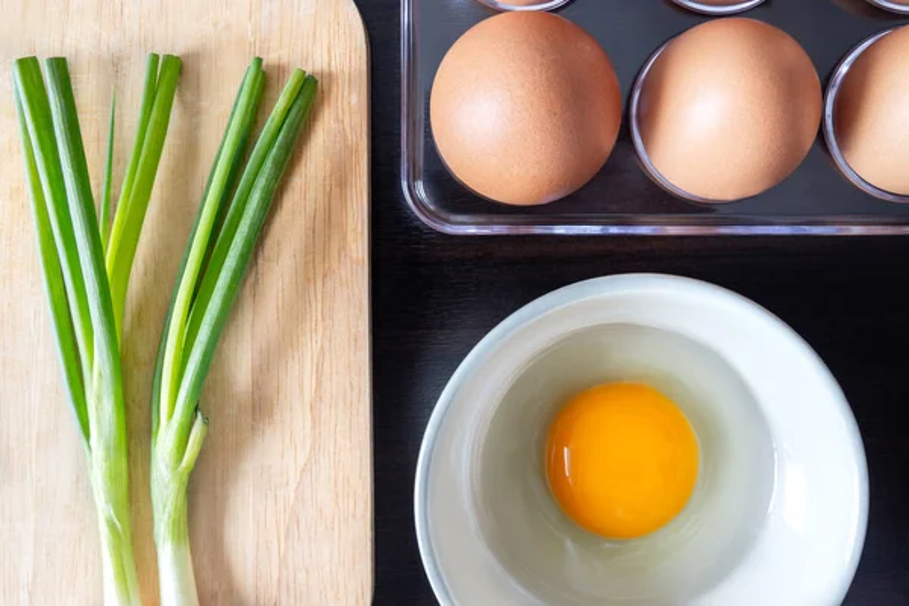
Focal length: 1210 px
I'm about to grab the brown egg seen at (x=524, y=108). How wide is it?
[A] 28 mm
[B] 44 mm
[B] 44 mm

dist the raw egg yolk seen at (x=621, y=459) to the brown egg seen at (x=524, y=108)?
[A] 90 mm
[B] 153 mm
[A] 90 mm

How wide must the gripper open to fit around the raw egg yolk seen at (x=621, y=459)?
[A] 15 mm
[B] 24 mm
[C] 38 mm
[C] 38 mm

